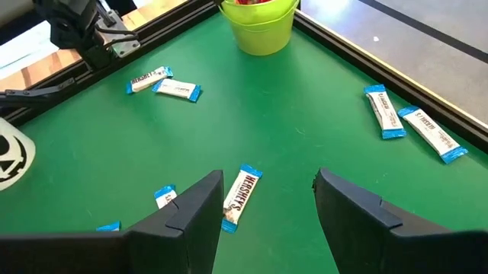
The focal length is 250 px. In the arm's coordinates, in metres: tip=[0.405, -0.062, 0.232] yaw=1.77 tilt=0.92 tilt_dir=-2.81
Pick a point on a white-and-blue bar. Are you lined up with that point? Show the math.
White-and-blue bar: at (240, 199)
Spot straight below the gripper: (289, 249)
Error right in the image ≈ -0.062 m
Error up in the image ≈ 0.063 m
Image right, in the arm's axes = (cos(yaw), sin(yaw)) = (cos(1.77), sin(1.77)) = (-0.198, 0.980)
Image up, in the arm's axes = (-sin(yaw), cos(yaw)) = (-0.980, -0.198)
Move = error right * image right + error up * image up = -0.062 * (-0.198, 0.980) + 0.063 * (-0.980, -0.198) = (-0.049, -0.073) m
Goal = tip + move = (0.405, -0.062) + (-0.049, -0.073) = (0.356, -0.135) m
Length of the move = sqrt((-0.049)^2 + (-0.073)^2) = 0.088 m
Lined up (within 0.02 m)? 0.088 >= 0.02, so no
